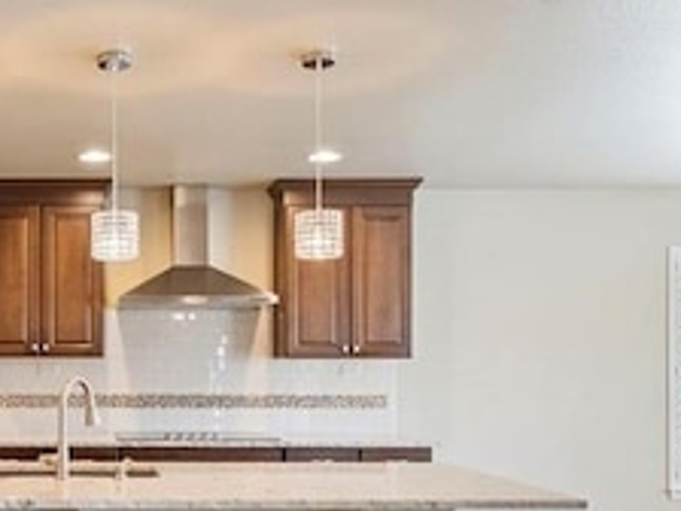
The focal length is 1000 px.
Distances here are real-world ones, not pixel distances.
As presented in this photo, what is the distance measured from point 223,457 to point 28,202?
72.2 inches

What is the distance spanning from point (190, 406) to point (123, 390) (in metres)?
0.42

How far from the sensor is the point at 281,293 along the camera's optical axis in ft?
19.7

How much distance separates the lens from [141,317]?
6.02m

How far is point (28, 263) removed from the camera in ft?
18.3

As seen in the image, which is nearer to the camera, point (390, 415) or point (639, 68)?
point (639, 68)

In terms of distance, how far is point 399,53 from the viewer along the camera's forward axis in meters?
3.64

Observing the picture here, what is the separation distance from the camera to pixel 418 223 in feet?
21.4

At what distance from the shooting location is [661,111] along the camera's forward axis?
15.6 feet

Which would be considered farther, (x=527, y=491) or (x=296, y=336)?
(x=296, y=336)

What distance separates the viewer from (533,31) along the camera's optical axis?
3.52m

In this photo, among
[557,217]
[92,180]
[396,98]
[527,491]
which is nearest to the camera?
[527,491]

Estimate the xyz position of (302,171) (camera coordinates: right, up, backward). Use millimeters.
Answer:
(-232, 458, -5722)

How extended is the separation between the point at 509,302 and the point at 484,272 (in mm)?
238

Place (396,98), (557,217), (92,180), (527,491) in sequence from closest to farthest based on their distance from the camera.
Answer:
(527,491), (396,98), (92,180), (557,217)

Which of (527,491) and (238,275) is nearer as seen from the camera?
(527,491)

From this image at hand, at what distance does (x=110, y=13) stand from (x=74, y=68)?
0.60 metres

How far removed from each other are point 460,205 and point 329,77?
285 cm

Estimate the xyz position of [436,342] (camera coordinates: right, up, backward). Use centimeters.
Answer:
(55, -54, -647)

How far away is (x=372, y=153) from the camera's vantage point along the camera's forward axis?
5.34m

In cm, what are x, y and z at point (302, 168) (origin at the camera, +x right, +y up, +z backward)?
(-23, 47, -564)

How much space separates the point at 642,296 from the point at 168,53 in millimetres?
4209

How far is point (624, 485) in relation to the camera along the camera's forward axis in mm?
6645
